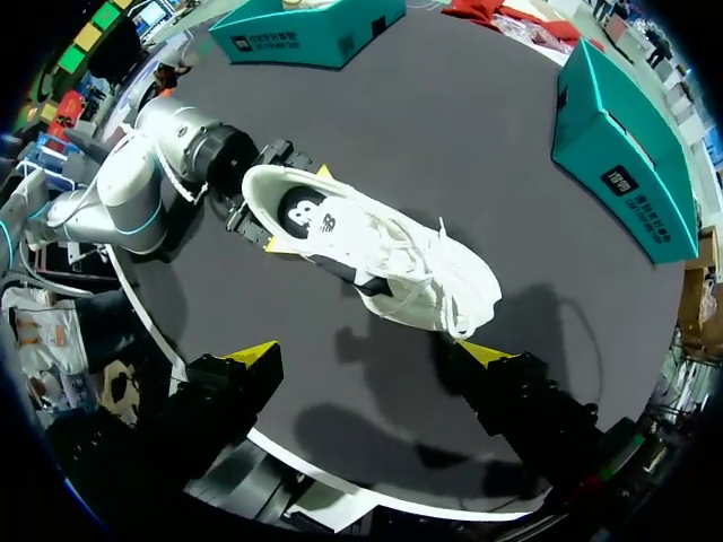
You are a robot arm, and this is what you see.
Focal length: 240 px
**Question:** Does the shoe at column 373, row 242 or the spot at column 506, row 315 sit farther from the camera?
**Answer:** The spot at column 506, row 315.

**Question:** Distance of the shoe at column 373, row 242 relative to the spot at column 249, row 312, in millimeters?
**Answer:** About 223 mm.

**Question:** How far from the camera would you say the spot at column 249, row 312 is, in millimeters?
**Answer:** About 313 mm.

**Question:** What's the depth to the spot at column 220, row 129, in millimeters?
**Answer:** About 194 mm.

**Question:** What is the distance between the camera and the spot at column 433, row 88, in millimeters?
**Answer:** About 309 mm.

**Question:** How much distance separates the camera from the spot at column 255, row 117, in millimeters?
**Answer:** About 353 mm.

